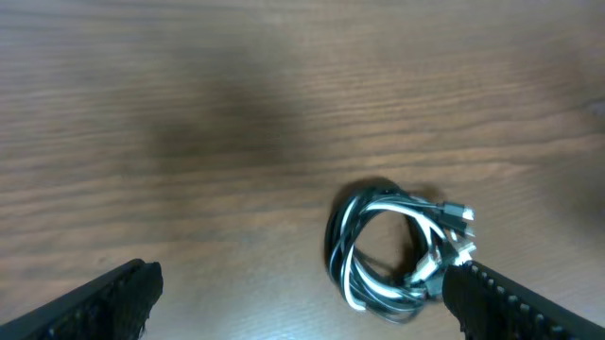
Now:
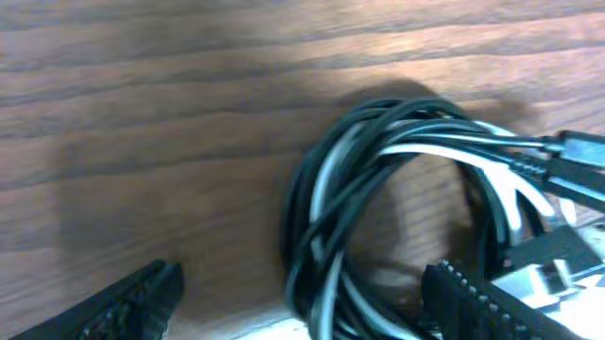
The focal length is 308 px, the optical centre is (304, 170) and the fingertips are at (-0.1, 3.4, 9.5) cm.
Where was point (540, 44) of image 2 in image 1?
[444, 162]
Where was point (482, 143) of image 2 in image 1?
[413, 205]
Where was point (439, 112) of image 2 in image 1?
[394, 192]
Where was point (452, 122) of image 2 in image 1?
[399, 196]
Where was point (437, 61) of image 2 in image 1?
[395, 169]
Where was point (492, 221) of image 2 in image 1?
[420, 241]
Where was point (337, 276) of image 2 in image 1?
[351, 256]
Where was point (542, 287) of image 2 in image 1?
[432, 261]
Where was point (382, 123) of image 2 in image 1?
[369, 196]
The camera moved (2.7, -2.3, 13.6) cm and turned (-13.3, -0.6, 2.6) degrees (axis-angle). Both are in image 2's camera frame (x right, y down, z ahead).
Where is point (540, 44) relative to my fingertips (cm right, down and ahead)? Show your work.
Match in image 1: (444, 162)
Lens distortion: small
Without the rotation = (444, 162) rotated by (13.3, 0.6, -2.6) degrees = (451, 82)
Parallax in x = 451 - 540 = -89 px
Pixels from centre = 451 - 304 = 147 px
Depth = (focal length × move right - pixels from centre × move ahead) / parallax = (308 × 2.7 - 147 × 13.6) / (-89) = (831.6 - 1999.2) / (-89) = -1167.6 / (-89) = 13.1 cm
Right of the camera ≈ 10.2 cm
Down from the camera ≈ -5.4 cm
Offset = (right, down, depth) - fingertips = (10.2, -5.4, 13.1) - (-0.1, 3.4, 9.5) = (10.3, -8.8, 3.6) cm
Would closing now pinch that exact spot? no
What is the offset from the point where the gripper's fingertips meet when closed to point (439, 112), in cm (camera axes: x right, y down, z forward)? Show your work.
Match in image 1: (394, 192)
Lens distortion: small
Without the rotation = (394, 192) rotated by (13.3, 0.6, -2.6) degrees = (398, 116)
Parallax in x = 398 - 439 = -41 px
Pixels from centre = 398 - 304 = 94 px
Depth = (focal length × move right - pixels from centre × move ahead) / parallax = (308 × 2.7 - 94 × 13.6) / (-41) = (831.6 - 1278.4) / (-41) = -446.8 / (-41) = 10.9 cm
Right of the camera = (x - centre x) × depth / focal length = (439 - 304) × 10.9 / 308 = 4.8 cm
Down from the camera = (y - centre y) × depth / focal length = (112 - 170) × 10.9 / 308 = -2.1 cm
Offset = (right, down, depth) - fingertips = (4.8, -2.1, 10.9) - (-0.1, 3.4, 9.5) = (4.9, -5.5, 1.4) cm
Would closing now pinch that exact spot? no
